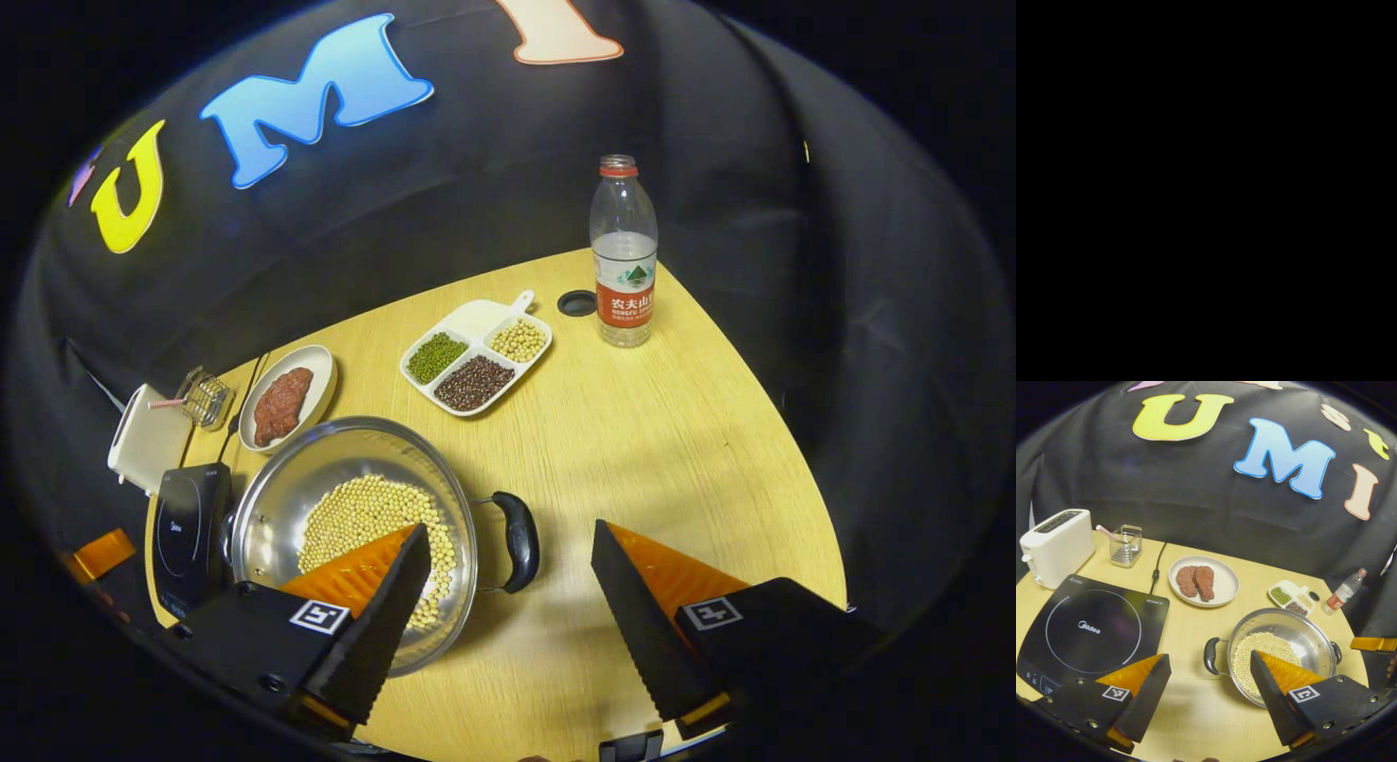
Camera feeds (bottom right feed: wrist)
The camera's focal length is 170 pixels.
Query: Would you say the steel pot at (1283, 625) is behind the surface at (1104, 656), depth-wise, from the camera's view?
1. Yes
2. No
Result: 1.
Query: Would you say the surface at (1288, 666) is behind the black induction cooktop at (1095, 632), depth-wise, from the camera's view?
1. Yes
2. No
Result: 2.
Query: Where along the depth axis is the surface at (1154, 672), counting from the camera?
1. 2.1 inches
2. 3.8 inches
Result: 2.
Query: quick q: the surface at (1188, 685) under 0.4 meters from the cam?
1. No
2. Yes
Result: 2.
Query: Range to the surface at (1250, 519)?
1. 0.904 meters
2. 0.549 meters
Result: 2.
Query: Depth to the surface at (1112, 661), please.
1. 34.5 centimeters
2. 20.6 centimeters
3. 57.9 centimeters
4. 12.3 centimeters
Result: 2.
